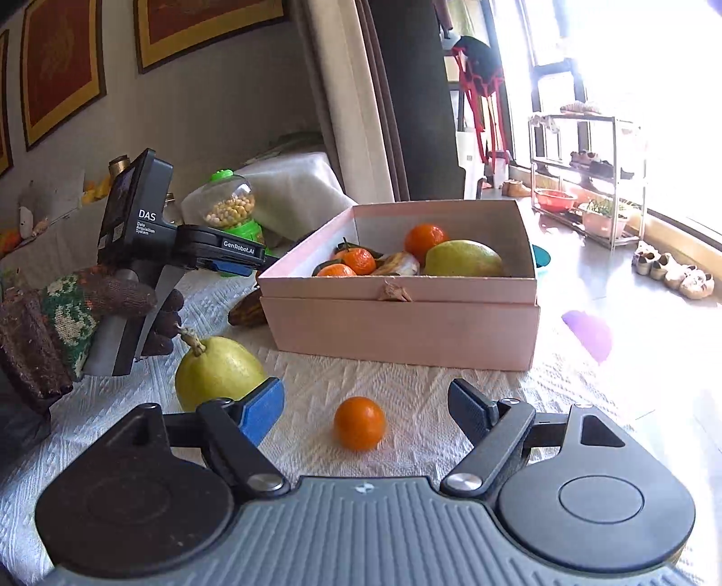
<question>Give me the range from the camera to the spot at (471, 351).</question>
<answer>It's about 8 in away.</answer>
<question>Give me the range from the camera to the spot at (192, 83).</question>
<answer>It's about 41 in away.</answer>
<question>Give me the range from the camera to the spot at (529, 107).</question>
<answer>It's about 99 in away.</answer>
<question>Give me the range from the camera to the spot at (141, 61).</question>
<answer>It's about 37 in away.</answer>
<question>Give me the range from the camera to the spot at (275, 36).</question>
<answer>It's about 39 in away.</answer>
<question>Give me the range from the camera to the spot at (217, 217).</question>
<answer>It's about 17 in away.</answer>
